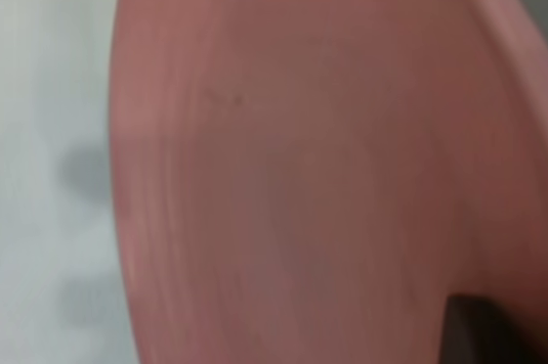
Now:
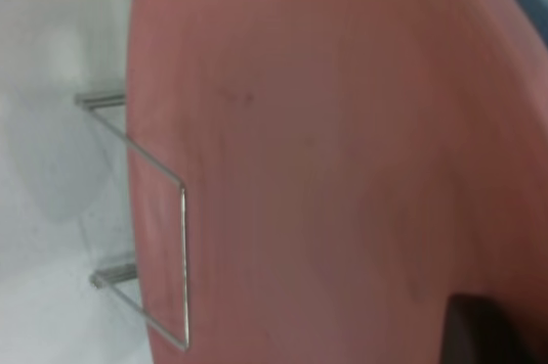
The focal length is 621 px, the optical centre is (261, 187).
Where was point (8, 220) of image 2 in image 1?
[114, 267]
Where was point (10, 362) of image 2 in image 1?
out of view
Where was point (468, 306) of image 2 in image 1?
on the gripper
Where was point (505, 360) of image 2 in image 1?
on the gripper
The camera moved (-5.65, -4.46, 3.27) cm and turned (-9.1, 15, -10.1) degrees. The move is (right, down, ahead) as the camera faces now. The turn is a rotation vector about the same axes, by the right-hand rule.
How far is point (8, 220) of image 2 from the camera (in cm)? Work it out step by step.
In image 1: (114, 267)
Lens distortion: small
Corrected for the turn = (114, 267) rotated by (9.1, -15, 10.1) degrees = (-76, 126)
Disparity in y = 126 − 220 = -94 px
Pixels from centre = 126 − 187 = -61 px
Depth = (focal length × move down − pixels from centre × move ahead) / disparity = (621 × (-4.46) − (-61) × 3.27) / (-94) = (-2769.66 − (-199.47)) / (-94) = -2570.19 / (-94) = 27.3 cm
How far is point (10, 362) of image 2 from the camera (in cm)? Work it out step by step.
In image 1: out of view, so can't triangulate
Estimated depth ≈ 29.1 cm
